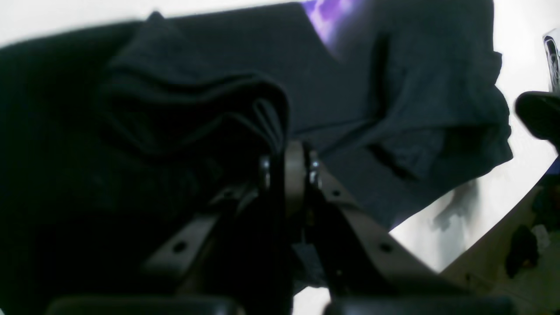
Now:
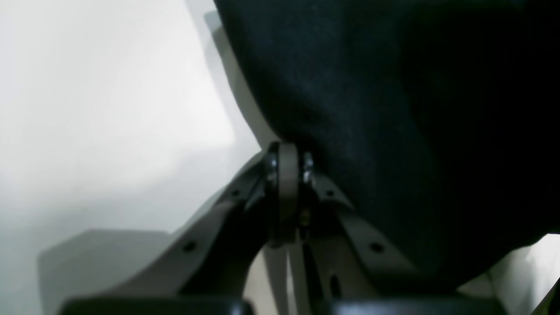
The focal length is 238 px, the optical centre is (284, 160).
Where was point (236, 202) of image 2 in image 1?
on the gripper
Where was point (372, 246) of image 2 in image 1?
on the gripper
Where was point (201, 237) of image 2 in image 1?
on the gripper
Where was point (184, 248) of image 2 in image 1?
on the gripper
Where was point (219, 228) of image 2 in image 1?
on the gripper
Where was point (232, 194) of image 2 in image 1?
on the gripper
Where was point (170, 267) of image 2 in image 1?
on the gripper
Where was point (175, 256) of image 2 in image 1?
on the gripper
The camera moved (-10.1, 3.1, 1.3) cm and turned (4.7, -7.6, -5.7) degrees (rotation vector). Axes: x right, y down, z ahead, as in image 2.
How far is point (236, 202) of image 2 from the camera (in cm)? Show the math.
In image 1: it moves with the camera, so can't triangulate
Depth by eye ≈ 8.2 cm
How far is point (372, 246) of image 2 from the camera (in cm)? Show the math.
In image 1: it moves with the camera, so can't triangulate
Depth by eye ≈ 6.4 cm
